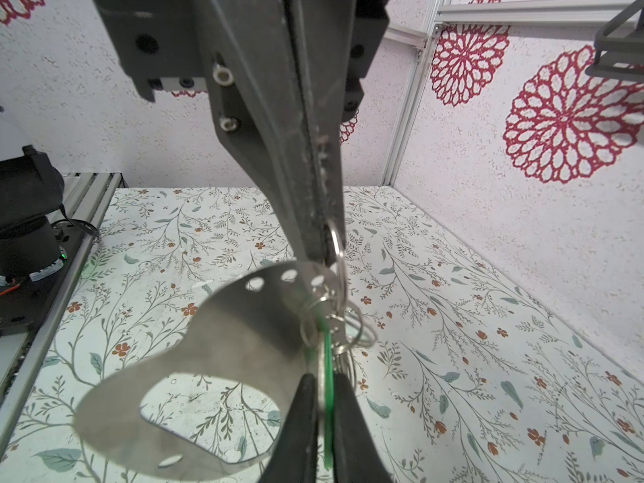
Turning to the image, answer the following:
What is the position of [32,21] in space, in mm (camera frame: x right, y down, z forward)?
(-493, -352, 456)

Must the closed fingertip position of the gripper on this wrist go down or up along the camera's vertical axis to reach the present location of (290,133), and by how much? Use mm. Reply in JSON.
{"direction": "up", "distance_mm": 76}

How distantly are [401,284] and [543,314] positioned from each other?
25.1 cm

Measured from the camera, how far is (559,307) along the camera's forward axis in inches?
19.65

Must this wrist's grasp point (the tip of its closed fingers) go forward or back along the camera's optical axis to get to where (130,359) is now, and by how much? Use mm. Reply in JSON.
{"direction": "forward", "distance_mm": 196}

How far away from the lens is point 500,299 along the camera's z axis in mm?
480

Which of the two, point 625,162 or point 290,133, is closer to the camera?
point 290,133

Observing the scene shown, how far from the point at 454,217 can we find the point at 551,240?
0.704 ft

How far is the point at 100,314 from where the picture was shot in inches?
12.91

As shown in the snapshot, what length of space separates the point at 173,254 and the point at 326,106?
0.43 metres

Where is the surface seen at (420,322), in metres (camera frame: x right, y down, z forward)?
(0.146, 0.113, 0.404)

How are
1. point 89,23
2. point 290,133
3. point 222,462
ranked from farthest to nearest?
1. point 89,23
2. point 222,462
3. point 290,133

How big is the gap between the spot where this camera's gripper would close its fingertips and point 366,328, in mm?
291

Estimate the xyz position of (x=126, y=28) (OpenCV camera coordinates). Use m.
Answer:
(-0.059, -0.061, 0.081)

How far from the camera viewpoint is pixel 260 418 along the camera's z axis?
0.882 feet

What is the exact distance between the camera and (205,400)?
0.895 ft

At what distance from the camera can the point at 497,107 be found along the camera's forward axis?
57.1 centimetres

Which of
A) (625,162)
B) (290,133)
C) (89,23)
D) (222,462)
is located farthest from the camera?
(89,23)

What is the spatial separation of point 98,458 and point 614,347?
27.02 inches

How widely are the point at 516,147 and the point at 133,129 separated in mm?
809

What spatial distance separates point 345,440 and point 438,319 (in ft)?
1.29

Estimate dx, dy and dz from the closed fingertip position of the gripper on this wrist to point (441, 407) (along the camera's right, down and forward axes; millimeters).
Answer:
(134, 126, 211)

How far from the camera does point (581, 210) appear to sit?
461 mm

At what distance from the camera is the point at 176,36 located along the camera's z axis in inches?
3.29

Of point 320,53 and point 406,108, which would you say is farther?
point 406,108

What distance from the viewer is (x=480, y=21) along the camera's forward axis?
22.27 inches

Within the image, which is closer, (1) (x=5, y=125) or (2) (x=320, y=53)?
(2) (x=320, y=53)
